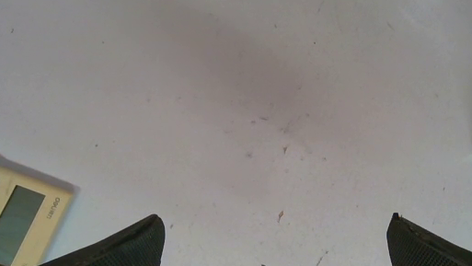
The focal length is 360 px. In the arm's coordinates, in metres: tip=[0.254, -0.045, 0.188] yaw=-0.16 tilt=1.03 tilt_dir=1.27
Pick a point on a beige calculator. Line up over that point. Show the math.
Beige calculator: pixel (26, 208)
Spot straight below the gripper: (227, 227)
Error right in the picture ≈ -0.157 m
Error up in the picture ≈ 0.013 m
Picture right, in the arm's axes = (cos(yaw), sin(yaw)) = (cos(-0.16), sin(-0.16)) = (0.987, -0.159)
Picture up, in the arm's axes = (-sin(yaw), cos(yaw)) = (0.159, 0.987)
Move = error right × picture right + error up × picture up = -0.157 × (0.987, -0.159) + 0.013 × (0.159, 0.987) = (-0.153, 0.038) m
Goal = tip + move = (0.254, -0.045) + (-0.153, 0.038) = (0.101, -0.007) m
Distance to move = √((-0.153)² + 0.038²) = 0.158 m
Lined up already (within 0.02 m)? 0.158 ≥ 0.02, so no
